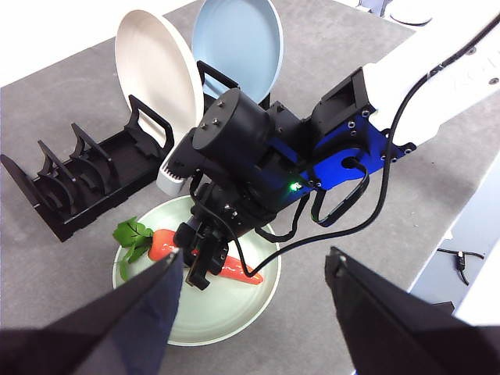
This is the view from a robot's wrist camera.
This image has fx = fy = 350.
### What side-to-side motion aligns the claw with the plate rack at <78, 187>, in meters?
Left 0.25 meters

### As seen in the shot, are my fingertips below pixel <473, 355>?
No

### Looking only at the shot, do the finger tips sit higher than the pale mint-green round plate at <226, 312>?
Yes

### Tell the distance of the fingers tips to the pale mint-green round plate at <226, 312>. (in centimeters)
31 centimeters

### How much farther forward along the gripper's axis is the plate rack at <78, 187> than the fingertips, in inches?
14 inches

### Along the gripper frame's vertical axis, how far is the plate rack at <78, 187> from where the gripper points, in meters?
Down 0.10 meters

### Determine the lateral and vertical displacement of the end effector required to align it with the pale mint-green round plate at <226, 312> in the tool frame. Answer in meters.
Left 0.04 meters, then down 0.21 meters

